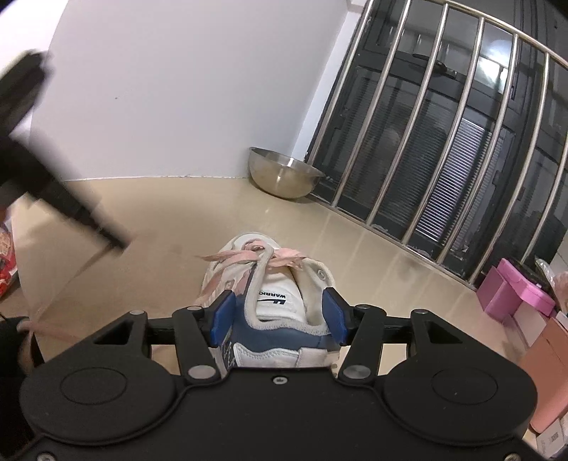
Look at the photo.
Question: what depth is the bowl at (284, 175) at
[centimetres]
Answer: ~69.8 centimetres

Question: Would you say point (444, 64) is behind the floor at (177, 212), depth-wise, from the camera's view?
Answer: yes

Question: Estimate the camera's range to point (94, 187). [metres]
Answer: ~0.352 metres

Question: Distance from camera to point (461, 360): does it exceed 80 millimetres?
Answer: no

